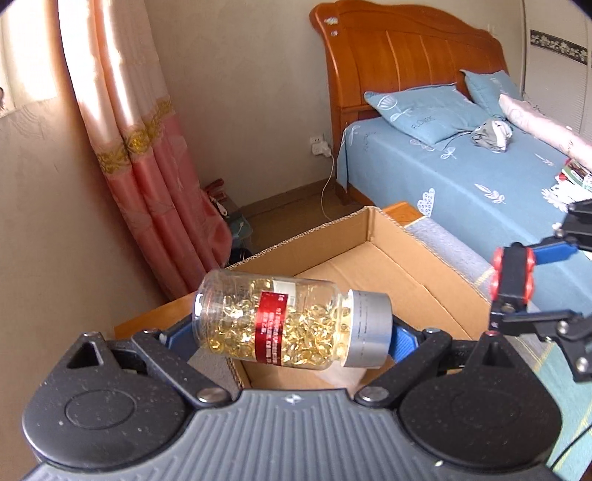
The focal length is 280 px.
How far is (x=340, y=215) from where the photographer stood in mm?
1358

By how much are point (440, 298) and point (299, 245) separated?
19.1 cm

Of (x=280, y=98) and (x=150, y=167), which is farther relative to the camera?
(x=280, y=98)

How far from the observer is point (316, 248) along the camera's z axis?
36.4cm

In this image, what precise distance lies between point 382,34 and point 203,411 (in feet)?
4.884

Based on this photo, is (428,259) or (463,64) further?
(463,64)

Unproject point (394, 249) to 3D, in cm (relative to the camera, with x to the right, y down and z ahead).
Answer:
(13.8, 0.0, 36.0)

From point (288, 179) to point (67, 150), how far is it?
1.163 meters

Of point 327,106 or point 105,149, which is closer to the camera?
point 105,149

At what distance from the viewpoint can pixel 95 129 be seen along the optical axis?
0.380 meters

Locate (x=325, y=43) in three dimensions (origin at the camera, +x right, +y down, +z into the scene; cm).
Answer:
(14.2, -88.5, 93.8)

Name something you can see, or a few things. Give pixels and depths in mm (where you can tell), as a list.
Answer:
- clear capsule bottle (289, 324)
- open cardboard box (418, 274): 328 mm

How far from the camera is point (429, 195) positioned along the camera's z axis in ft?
2.694

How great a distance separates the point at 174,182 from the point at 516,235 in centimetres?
88.1

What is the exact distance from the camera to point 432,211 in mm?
834

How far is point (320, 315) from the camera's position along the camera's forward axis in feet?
0.386

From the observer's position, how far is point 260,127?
119.9cm

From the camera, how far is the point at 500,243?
603 mm
